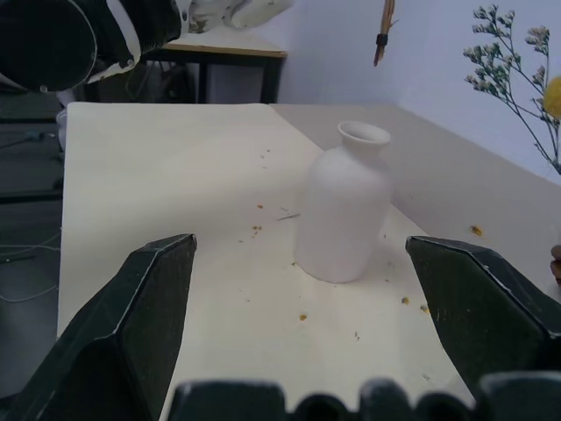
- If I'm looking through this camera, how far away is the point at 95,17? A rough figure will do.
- 19 cm.
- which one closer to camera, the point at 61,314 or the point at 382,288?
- The point at 61,314.
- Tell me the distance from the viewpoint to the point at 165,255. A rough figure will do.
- 8 cm.
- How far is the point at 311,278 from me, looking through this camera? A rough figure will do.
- 34 cm.
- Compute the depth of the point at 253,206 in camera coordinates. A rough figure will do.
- 43 cm.
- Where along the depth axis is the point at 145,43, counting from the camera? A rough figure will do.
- 23 cm.
